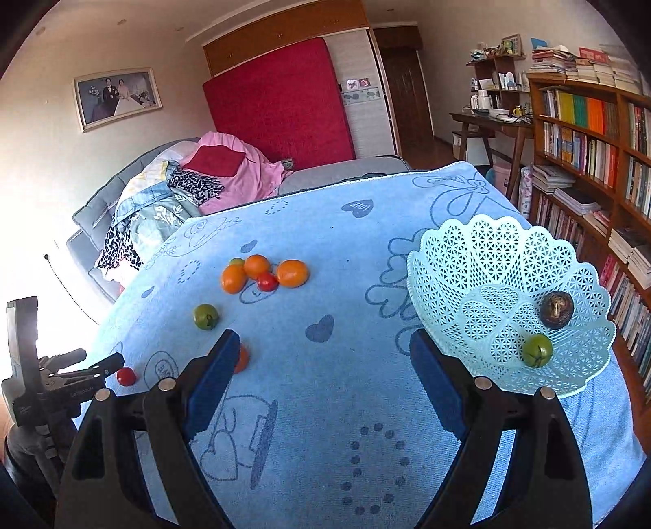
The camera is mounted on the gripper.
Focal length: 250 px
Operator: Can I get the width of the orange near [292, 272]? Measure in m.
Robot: My estimate is 0.042 m.
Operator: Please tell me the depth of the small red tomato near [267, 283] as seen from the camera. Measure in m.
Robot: Looks like 0.326 m.
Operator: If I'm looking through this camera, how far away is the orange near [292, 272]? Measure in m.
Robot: 0.314 m, roughly.
